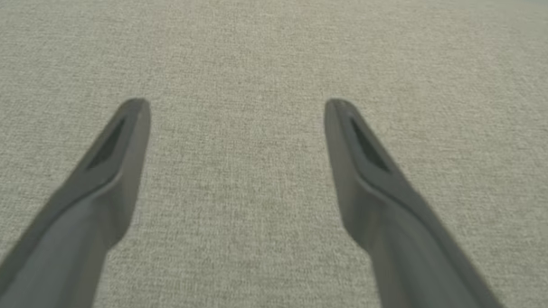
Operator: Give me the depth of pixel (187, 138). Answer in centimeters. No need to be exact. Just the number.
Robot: 24
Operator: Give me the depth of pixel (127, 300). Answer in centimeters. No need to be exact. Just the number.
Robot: 18
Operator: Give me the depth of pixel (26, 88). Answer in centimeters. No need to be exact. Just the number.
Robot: 25
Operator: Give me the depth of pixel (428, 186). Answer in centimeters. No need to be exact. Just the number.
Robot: 24
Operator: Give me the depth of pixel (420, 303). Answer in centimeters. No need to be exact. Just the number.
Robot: 7
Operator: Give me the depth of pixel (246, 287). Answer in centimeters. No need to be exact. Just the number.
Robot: 19
